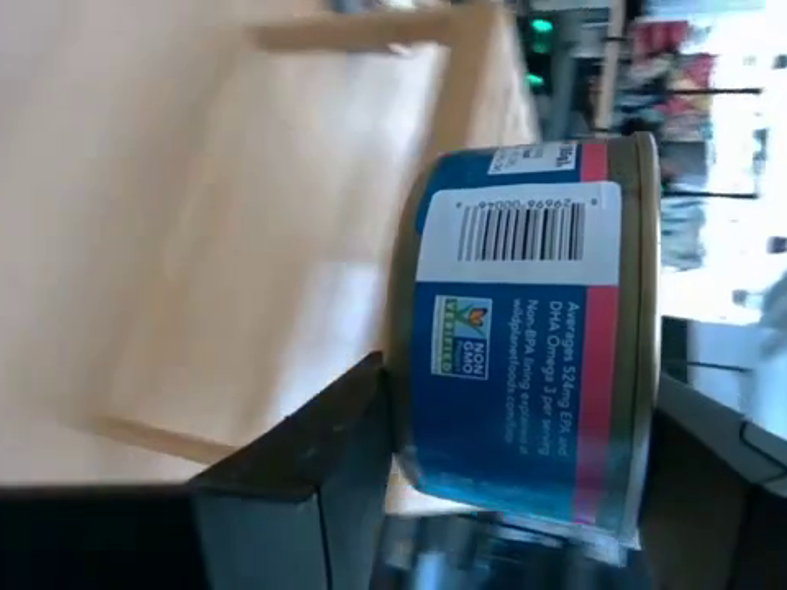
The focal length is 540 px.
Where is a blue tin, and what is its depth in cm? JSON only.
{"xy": [536, 335], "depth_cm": 8.4}
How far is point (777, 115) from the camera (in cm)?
363.2
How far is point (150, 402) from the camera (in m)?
0.286
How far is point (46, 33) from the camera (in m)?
0.220
